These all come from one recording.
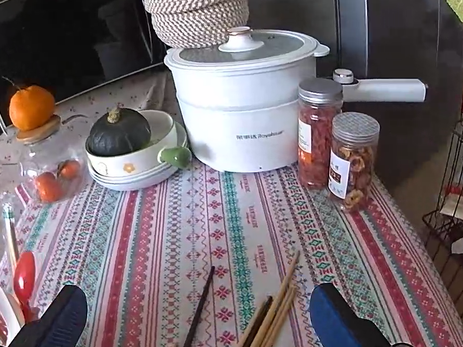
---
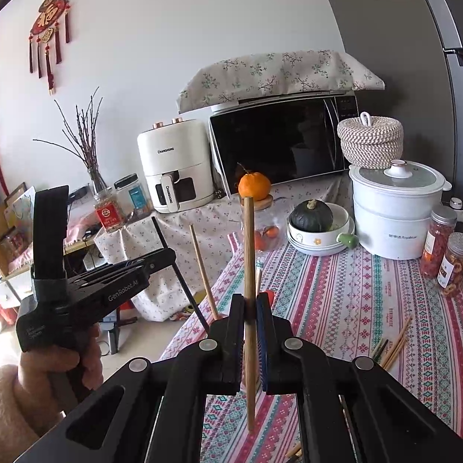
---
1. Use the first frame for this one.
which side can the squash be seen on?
left
